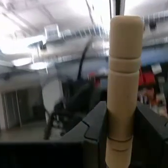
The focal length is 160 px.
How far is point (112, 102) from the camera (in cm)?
8.8
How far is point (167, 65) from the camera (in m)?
4.749
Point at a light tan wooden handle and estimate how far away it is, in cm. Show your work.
Location: (124, 84)
Edge pixels: (107, 90), (137, 92)
Size in the image = √((137 - 107)² + (92 - 90)²) = 30 px
Physical size ≈ 1.6 cm
Depth = focal length · physical size / size in the image = 160 · 1.6 / 30 = 8.5 cm
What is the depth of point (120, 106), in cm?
8.7
